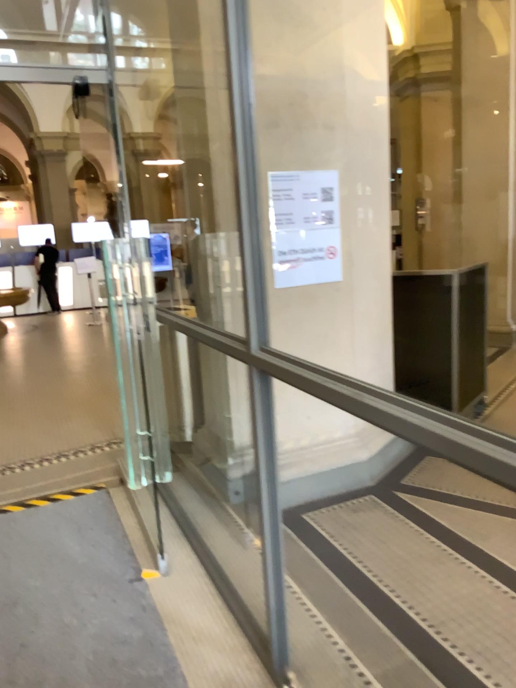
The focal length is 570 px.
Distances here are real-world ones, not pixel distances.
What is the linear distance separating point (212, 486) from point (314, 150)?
6.76 ft

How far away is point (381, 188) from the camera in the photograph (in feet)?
11.2

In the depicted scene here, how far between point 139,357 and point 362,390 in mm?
1582

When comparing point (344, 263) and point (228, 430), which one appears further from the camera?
point (228, 430)

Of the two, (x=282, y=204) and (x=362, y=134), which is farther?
(x=362, y=134)

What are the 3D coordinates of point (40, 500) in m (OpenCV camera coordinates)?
(-1.34, 0.97, 3.49)

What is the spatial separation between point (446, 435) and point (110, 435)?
156 inches

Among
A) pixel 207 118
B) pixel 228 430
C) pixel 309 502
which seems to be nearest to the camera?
pixel 207 118

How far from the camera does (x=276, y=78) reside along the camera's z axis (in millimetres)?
2900

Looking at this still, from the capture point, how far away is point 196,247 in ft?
10.9

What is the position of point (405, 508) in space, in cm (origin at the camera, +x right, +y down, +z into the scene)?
(81, 92, 315)

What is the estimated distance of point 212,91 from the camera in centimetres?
295

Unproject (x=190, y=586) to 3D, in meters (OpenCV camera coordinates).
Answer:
(-0.30, 1.08, 2.51)

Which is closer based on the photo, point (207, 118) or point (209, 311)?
point (207, 118)

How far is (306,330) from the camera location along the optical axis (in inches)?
127

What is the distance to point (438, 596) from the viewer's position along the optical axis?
92.0 inches

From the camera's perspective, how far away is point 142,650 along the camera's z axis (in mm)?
2115

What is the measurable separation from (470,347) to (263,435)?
111 inches

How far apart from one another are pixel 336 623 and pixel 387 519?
0.91 meters

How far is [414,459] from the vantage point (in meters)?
3.68

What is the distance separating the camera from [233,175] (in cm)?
168

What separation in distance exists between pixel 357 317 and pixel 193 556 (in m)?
1.62

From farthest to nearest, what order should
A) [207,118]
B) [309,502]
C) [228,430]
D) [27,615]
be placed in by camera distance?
[228,430] > [309,502] > [207,118] > [27,615]
